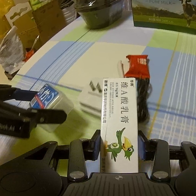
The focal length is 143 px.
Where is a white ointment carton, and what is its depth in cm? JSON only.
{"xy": [119, 120], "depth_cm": 13.3}
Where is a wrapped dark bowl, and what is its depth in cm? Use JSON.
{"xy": [100, 9], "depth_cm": 36.1}
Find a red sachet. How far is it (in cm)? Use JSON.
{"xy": [138, 64], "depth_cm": 26.2}
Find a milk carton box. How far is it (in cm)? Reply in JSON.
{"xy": [176, 2], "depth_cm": 29.4}
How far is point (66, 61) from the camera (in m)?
0.339
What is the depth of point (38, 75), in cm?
32.5
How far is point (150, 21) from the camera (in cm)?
37.7
